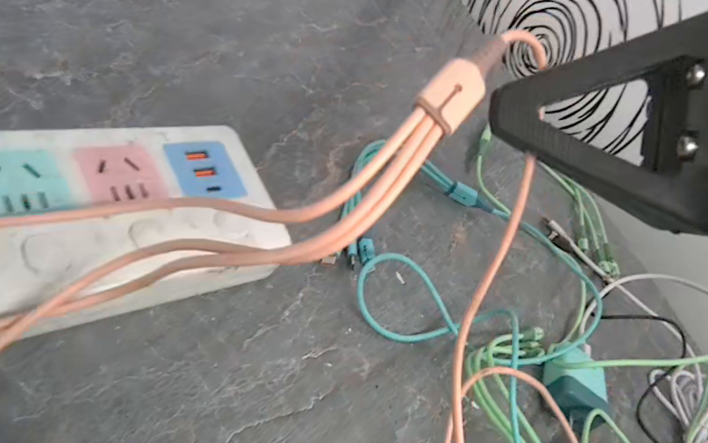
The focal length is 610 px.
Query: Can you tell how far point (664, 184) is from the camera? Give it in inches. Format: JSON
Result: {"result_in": 7.4}
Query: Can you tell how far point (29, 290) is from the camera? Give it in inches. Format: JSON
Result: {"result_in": 9.4}
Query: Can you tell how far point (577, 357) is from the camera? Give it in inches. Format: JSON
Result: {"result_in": 16.0}
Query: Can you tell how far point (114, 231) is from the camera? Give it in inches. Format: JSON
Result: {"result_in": 10.7}
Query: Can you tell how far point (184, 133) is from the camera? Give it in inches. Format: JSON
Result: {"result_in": 12.8}
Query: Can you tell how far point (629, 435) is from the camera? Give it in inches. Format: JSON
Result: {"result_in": 17.2}
